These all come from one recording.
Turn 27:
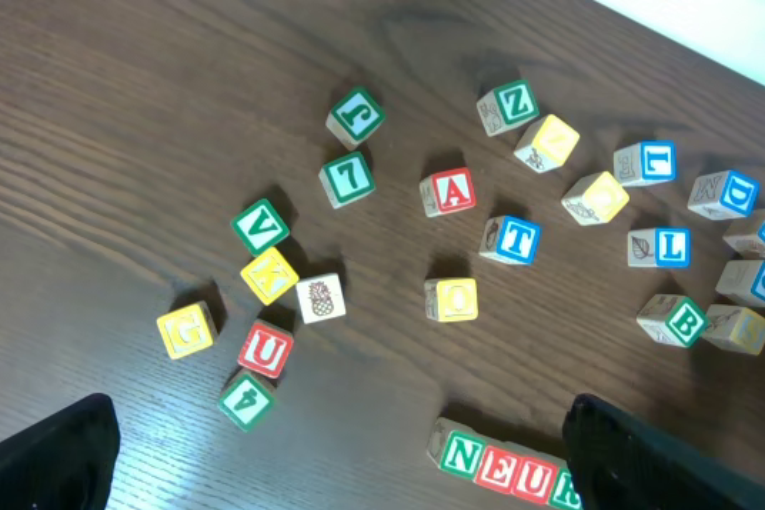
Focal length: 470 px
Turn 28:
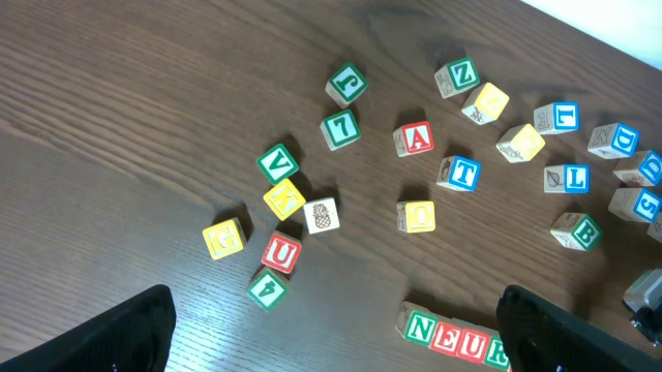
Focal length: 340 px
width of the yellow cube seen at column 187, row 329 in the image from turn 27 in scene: 3.4 centimetres.
